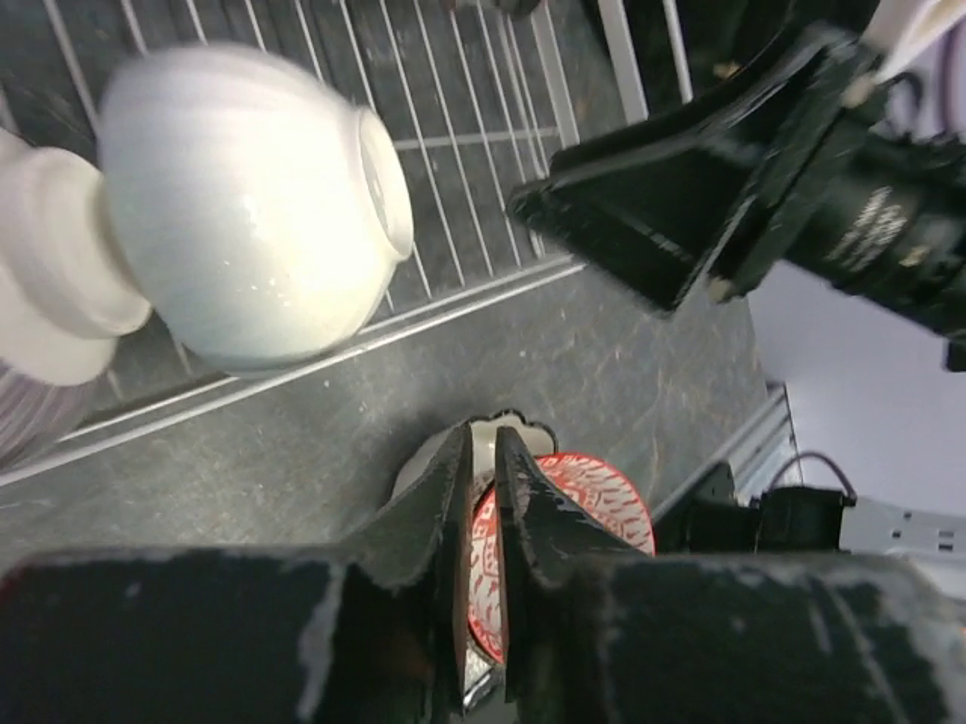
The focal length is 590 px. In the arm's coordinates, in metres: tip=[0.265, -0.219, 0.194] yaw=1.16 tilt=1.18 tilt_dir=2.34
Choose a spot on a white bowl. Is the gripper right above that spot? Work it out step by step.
White bowl: at (263, 219)
Going straight down, the gripper lands at: (223, 444)
Gap right in the picture ≈ -0.039 m (measured parallel to the ground, though from here the point appears right of the landing spot)
Gap up in the picture ≈ 0.063 m
Picture right, in the arm's axes = (cos(yaw), sin(yaw)) = (cos(1.16), sin(1.16)) = (0.399, 0.917)
Picture up, in the arm's axes = (-sin(yaw), cos(yaw)) = (-0.917, 0.399)
Move = gap right × picture right + gap up × picture up = -0.039 × (0.399, 0.917) + 0.063 × (-0.917, 0.399) = (-0.073, -0.011) m
Target = tip + move = (0.265, -0.219) + (-0.073, -0.011) = (0.192, -0.230) m
Length of the move = √((-0.073)² + (-0.011)²) = 0.074 m
Lined up (within 0.02 m)? 0.074 ≥ 0.02, so no
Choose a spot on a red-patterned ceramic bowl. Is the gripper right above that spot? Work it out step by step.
Red-patterned ceramic bowl: at (592, 483)
Going straight down, the gripper lands at: (223, 444)
Gap right in the picture ≈ 0.178 m
Gap up in the picture ≈ -0.023 m
Picture right, in the arm's axes = (cos(yaw), sin(yaw)) = (cos(1.16), sin(1.16)) = (0.399, 0.917)
Picture up, in the arm's axes = (-sin(yaw), cos(yaw)) = (-0.917, 0.399)
Move = gap right × picture right + gap up × picture up = 0.178 × (0.399, 0.917) + (-0.023) × (-0.917, 0.399) = (0.092, 0.154) m
Target = tip + move = (0.265, -0.219) + (0.092, 0.154) = (0.357, -0.065) m
Length of the move = √(0.092² + 0.154²) = 0.179 m
Lined up (within 0.02 m)? 0.179 ≥ 0.02, so no
